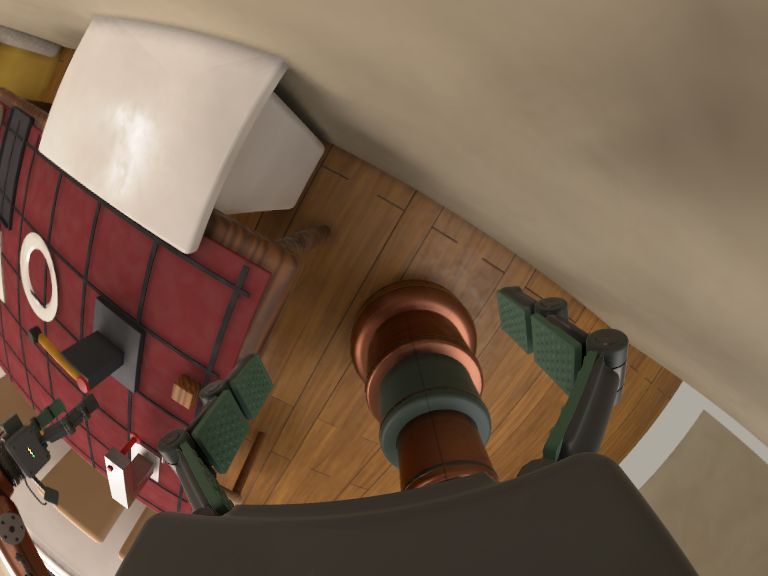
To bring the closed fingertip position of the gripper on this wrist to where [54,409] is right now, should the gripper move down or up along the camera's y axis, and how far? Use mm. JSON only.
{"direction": "down", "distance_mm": 191}

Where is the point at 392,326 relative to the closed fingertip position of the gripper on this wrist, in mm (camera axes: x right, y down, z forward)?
(32, 100, 875)

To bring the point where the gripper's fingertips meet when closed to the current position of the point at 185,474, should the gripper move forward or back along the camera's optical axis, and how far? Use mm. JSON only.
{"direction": "back", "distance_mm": 87}

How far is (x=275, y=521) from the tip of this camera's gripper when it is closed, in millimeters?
129

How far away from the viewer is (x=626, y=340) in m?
0.080

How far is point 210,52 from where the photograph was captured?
1.140 feet

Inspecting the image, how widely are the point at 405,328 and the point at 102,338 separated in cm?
86.2

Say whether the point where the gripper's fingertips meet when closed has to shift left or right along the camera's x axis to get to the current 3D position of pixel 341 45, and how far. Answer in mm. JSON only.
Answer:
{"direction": "left", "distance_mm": 41}

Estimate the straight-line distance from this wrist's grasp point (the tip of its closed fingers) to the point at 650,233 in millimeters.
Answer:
307

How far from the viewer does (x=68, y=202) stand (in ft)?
1.446

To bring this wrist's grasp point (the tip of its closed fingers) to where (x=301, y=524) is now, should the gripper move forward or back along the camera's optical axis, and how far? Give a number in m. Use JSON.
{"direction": "back", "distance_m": 0.129}

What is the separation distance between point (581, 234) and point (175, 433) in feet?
1.752

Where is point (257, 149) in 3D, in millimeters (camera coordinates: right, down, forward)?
(-274, -300, 586)

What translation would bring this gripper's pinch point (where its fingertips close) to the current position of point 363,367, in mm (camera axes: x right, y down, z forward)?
(-77, 282, 1020)

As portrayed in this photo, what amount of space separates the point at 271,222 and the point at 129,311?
785 mm

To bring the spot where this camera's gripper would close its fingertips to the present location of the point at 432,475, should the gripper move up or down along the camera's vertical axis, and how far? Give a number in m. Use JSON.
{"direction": "down", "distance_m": 0.320}

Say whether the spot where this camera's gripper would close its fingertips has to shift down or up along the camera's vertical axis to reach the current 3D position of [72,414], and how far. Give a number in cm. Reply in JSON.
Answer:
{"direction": "down", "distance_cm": 15.4}

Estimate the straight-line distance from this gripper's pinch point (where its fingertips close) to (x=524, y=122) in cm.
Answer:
22.8

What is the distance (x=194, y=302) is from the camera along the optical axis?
0.513 metres

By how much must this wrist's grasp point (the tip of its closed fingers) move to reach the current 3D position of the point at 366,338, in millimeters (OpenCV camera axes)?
(-63, 159, 985)
